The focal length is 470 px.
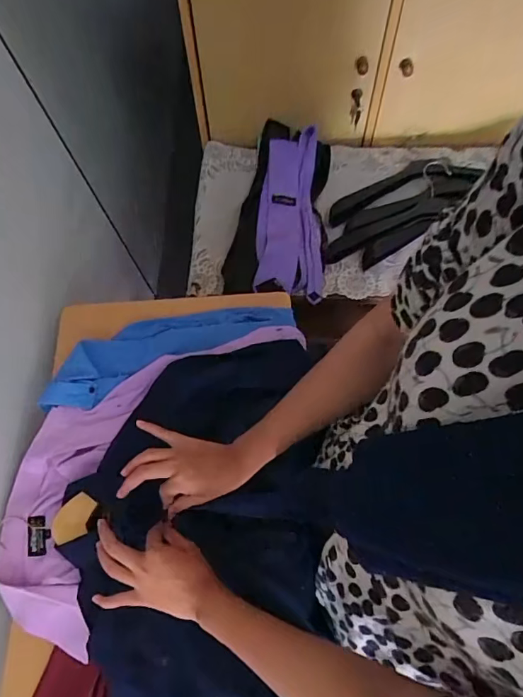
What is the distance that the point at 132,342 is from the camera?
75.8 cm

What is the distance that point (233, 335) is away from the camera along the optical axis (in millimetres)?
754

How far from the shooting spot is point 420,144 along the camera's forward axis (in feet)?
3.55

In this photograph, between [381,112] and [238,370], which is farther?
[381,112]

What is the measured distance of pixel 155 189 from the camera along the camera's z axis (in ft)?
4.06

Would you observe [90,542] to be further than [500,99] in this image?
No

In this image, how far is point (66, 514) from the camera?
626 millimetres

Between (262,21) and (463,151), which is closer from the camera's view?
(262,21)

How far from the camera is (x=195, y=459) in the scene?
0.52m

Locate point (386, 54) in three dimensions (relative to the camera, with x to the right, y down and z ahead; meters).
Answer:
(0.221, -0.524, 0.922)

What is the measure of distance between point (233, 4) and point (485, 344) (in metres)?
0.88

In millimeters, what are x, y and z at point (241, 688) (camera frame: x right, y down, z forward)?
(-24, 391, 501)

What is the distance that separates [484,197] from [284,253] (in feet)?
2.09

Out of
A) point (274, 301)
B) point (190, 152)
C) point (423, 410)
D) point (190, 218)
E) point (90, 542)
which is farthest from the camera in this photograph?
point (190, 218)

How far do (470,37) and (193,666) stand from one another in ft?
3.70

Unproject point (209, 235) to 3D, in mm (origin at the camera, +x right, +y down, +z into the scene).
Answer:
(-106, -218, 963)

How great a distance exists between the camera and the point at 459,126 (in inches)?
42.06

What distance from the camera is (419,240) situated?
3.165ft

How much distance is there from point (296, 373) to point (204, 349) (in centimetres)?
15.5

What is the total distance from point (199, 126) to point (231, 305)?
569 millimetres

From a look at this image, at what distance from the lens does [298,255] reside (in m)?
0.93

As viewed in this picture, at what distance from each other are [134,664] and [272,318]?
525 millimetres

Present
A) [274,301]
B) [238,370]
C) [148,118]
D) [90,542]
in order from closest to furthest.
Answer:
[90,542] → [238,370] → [274,301] → [148,118]
